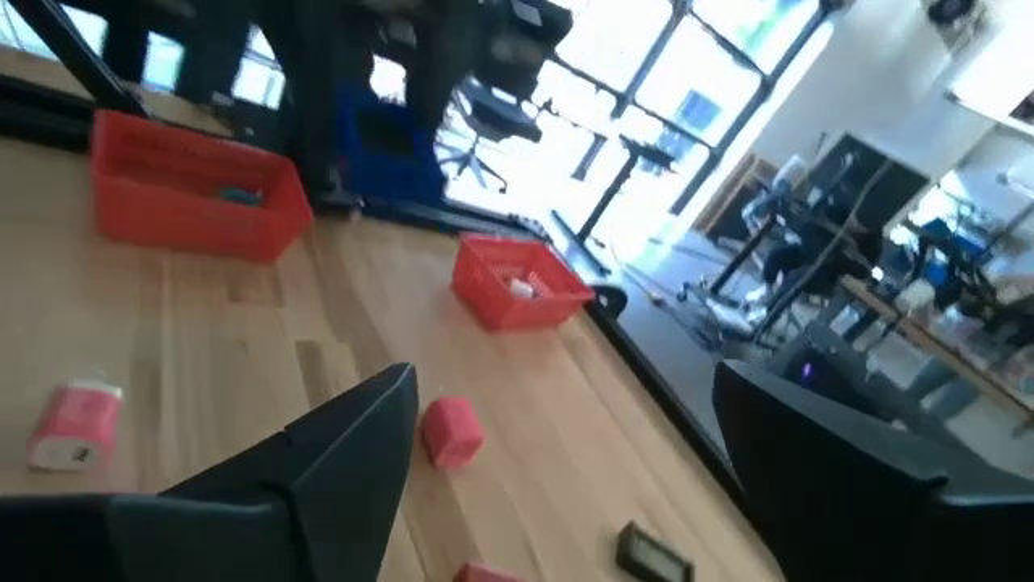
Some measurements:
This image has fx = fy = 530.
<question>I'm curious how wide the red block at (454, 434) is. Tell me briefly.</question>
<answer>Width-wise, the red block at (454, 434) comes in at 4.2 centimeters.</answer>
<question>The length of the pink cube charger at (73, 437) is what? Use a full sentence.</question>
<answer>The overall length of the pink cube charger at (73, 437) works out to 4.3 centimeters.</answer>
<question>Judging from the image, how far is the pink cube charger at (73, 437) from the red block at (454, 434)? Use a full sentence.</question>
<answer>The distance separating the pink cube charger at (73, 437) and the red block at (454, 434) is roughly 21.0 centimeters.</answer>
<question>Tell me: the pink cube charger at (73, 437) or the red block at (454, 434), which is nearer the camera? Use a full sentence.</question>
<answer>Looking at the pink cube charger at (73, 437) and the red block at (454, 434), the camera sits closer to the pink cube charger.</answer>
